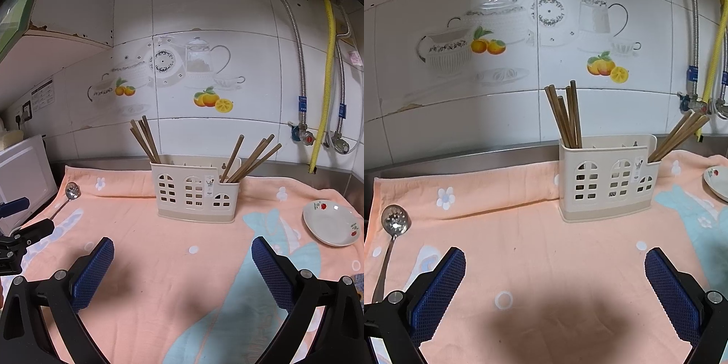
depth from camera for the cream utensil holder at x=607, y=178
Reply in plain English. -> Roughly 14.6 in.
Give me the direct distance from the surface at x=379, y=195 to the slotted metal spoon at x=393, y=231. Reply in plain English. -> Just about 3.2 in.
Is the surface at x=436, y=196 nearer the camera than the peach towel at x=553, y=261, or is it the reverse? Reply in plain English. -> The peach towel at x=553, y=261 is closer to the camera.
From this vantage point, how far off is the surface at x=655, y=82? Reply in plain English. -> I'd estimate 17.5 in.
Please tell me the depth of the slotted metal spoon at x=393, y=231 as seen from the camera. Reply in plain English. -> Maybe 14.5 in.
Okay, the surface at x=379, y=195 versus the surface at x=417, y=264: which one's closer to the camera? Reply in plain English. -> the surface at x=417, y=264
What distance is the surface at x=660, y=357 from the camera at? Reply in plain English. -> I'd estimate 6.7 in.
